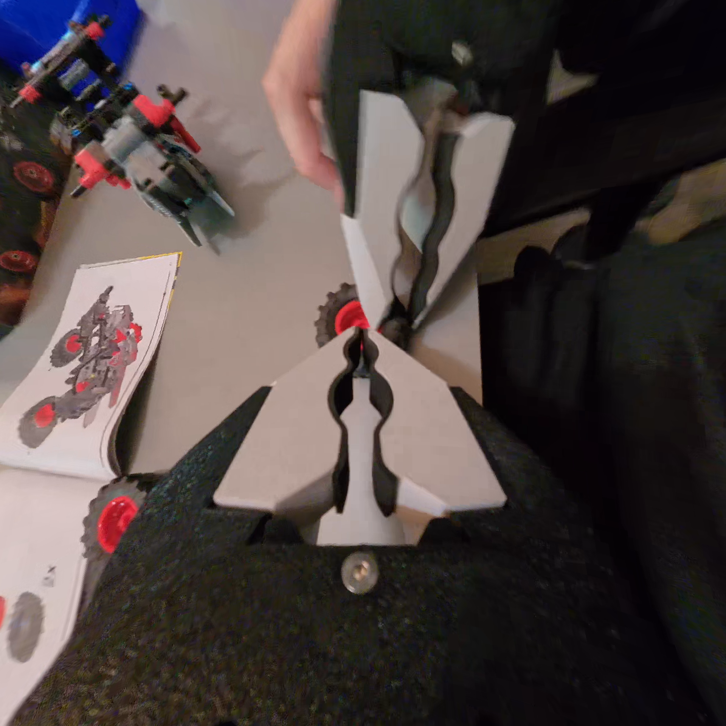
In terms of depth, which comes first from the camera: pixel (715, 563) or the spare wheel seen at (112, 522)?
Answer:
Pixel (715, 563)
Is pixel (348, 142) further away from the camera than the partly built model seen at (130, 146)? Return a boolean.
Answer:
False
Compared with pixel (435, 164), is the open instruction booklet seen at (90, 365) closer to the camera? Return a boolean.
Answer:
False
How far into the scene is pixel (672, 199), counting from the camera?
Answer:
Approx. 88.8 centimeters
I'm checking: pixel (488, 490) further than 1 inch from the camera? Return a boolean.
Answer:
True
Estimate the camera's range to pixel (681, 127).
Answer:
Approx. 20.7 centimeters
